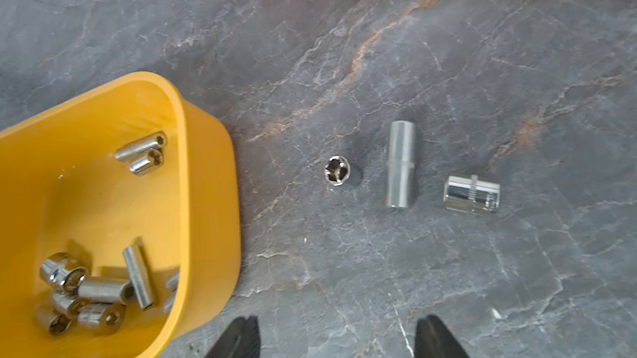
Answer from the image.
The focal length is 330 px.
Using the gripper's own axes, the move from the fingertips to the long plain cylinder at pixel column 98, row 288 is 18.4 cm left, 12.0 cm down and 11.9 cm forward.
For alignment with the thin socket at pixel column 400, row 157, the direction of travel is right.
